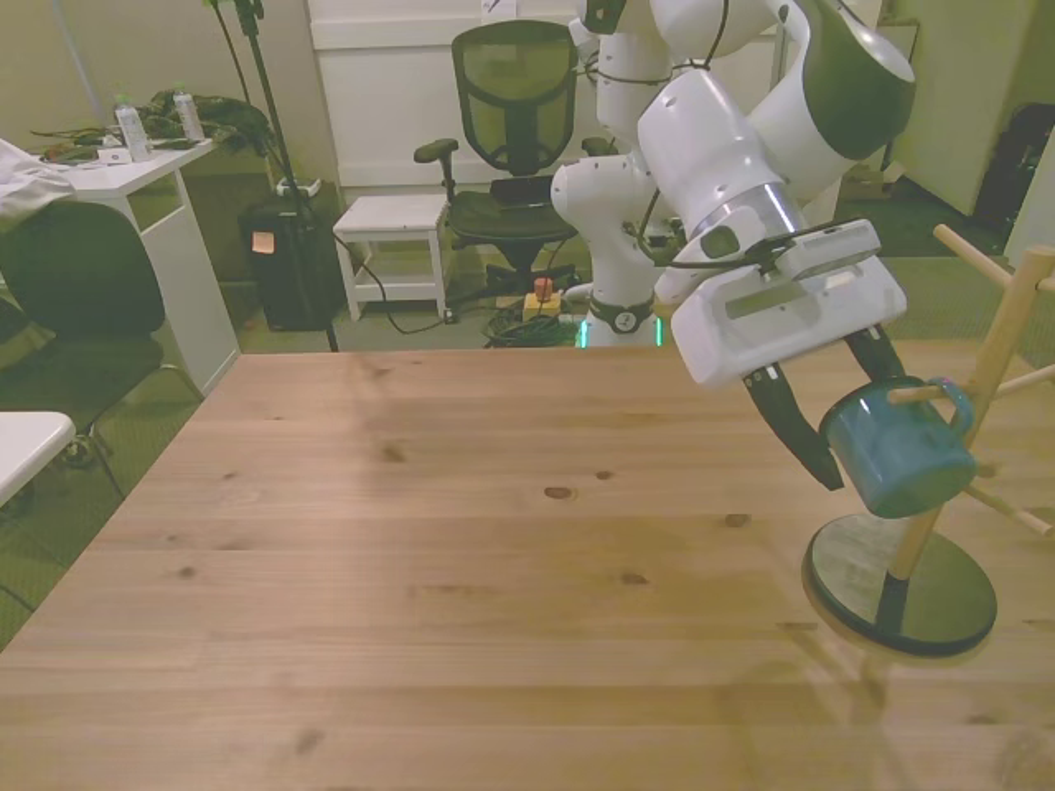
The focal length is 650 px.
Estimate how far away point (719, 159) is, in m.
0.504
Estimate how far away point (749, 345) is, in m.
0.470
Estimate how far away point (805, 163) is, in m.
0.535
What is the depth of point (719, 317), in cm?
47.3
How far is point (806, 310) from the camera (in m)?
0.494
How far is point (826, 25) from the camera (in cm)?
51.0
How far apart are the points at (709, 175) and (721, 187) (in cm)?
1.4
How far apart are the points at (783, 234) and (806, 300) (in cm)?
5.4
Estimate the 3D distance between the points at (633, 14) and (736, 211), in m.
0.458
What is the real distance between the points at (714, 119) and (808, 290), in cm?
15.3
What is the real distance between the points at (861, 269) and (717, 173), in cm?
14.3
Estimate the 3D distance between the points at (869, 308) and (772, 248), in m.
0.095
